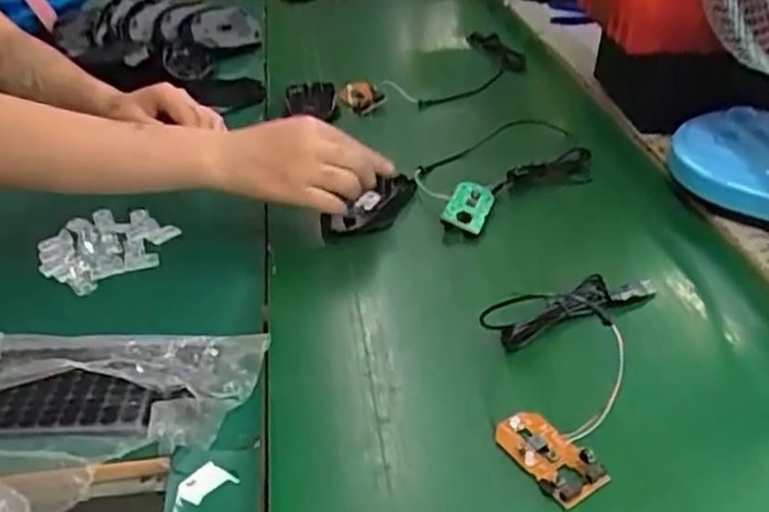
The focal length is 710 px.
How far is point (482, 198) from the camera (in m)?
0.697
